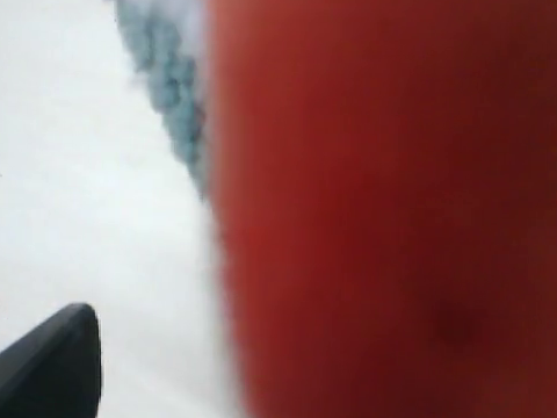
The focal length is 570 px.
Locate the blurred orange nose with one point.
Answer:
(424, 239)

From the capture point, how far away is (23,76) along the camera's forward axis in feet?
0.946

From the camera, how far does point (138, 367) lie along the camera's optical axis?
9.63 inches

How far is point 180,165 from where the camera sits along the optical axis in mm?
232

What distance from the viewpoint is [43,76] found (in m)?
0.279

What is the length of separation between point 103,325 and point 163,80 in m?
0.152

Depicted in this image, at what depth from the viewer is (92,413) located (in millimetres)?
101

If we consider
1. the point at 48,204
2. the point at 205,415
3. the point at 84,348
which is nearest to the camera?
the point at 84,348

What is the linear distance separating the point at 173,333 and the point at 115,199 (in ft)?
0.216

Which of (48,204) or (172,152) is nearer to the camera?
(172,152)

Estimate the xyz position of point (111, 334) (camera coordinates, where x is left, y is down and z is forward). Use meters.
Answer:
(0.032, 0.024, 0.110)

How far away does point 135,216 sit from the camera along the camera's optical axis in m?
0.246

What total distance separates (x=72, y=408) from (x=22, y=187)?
0.226m

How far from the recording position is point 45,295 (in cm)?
28.0

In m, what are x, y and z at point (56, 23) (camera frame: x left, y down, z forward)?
(0.108, -0.090, 0.273)

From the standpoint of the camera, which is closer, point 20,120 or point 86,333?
point 86,333

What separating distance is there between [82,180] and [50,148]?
29mm

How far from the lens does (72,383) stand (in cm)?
9.2
